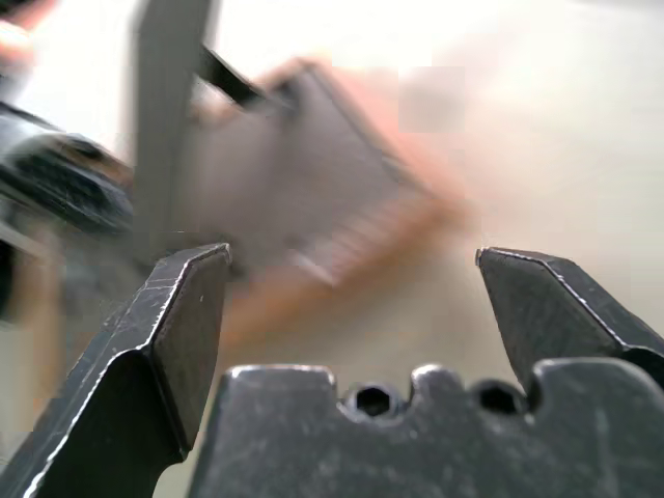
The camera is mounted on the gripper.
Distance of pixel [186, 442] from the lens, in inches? Roughly 2.7 inches.
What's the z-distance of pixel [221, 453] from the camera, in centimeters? Roughly 4.5 centimeters.
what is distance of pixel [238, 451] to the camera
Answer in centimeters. Roughly 4.5 centimeters.
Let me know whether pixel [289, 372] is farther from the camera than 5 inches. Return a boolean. False
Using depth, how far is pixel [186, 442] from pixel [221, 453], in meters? Roughly 0.027 meters.
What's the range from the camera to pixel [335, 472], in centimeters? Roughly 4.3 centimeters.
